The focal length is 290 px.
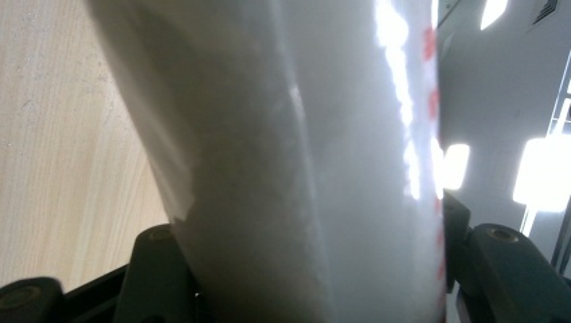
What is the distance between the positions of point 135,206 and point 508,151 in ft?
6.444

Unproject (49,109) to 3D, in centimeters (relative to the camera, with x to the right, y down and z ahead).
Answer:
(-13.7, -3.0, 16.8)

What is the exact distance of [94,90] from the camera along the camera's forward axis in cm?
19.7

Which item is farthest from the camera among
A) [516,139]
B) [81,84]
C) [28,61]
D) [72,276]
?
[516,139]

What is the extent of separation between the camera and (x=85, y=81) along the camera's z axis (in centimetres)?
18.7

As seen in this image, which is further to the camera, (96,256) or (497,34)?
(497,34)

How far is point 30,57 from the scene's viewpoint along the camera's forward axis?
152 mm

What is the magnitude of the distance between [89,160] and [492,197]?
2076 millimetres

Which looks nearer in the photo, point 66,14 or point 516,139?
point 66,14

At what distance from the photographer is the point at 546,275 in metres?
0.059

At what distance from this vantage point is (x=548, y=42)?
59.12 inches

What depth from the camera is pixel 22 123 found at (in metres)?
0.156

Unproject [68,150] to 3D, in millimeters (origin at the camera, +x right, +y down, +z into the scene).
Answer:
(-139, -7, 187)

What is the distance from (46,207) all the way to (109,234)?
0.235ft

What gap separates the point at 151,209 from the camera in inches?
11.83

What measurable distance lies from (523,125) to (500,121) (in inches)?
5.03

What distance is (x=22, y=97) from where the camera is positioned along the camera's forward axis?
0.153 m
